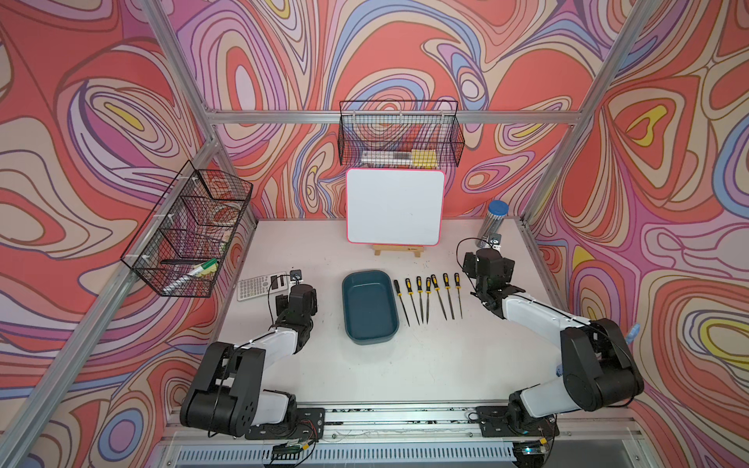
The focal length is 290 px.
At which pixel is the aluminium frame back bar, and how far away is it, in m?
(566, 117), 0.912 m
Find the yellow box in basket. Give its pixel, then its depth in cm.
(421, 158), 83.4 cm
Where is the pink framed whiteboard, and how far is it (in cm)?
(384, 206), 102.6 cm
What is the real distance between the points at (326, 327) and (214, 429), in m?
0.510
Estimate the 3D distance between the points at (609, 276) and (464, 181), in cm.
56.4
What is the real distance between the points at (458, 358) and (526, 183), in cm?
73.7
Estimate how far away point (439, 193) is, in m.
1.004
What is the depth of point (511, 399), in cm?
69.4
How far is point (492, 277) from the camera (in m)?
0.703
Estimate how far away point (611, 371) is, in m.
0.459
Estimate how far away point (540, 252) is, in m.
1.171
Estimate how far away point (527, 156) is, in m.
1.045
